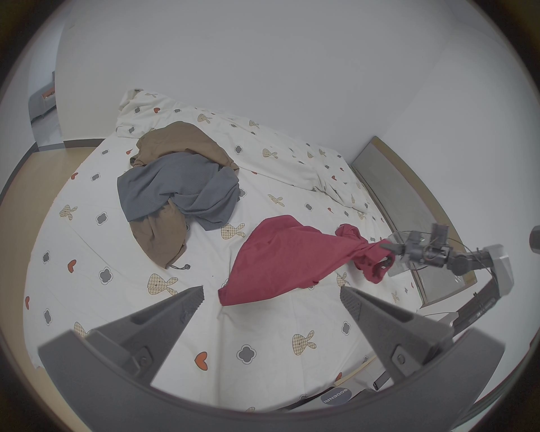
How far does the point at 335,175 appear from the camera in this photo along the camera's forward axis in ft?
3.087

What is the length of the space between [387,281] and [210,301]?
0.831 metres

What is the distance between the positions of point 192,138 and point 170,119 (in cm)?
40.2

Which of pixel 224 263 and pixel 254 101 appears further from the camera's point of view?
pixel 254 101

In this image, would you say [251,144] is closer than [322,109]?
Yes

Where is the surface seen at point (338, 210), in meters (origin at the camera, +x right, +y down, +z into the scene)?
(0.389, -0.038, 0.786)

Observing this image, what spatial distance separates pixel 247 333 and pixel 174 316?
0.339 metres

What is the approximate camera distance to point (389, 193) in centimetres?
102.2

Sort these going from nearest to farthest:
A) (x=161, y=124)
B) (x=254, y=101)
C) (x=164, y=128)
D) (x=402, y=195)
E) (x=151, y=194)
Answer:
1. (x=151, y=194)
2. (x=164, y=128)
3. (x=161, y=124)
4. (x=254, y=101)
5. (x=402, y=195)

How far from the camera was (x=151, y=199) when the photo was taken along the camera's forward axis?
31.0 cm

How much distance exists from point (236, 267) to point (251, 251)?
0.065m

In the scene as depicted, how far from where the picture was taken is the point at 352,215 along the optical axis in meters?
0.823

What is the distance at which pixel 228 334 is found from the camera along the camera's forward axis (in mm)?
282

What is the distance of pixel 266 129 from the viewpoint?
3.100 feet

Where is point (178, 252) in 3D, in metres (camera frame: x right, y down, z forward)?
(-0.244, 0.095, 0.345)

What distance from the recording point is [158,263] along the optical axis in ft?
0.979

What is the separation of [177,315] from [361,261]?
1.826ft

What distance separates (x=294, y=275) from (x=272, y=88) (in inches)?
42.85

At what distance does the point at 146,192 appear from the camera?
316 millimetres

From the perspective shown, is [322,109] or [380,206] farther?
[380,206]

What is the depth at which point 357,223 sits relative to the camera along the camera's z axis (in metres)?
0.790

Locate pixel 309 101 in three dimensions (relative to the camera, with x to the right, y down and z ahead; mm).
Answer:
(290, -843, 869)

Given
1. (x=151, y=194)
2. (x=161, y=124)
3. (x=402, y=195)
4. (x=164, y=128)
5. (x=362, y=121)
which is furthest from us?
(x=362, y=121)
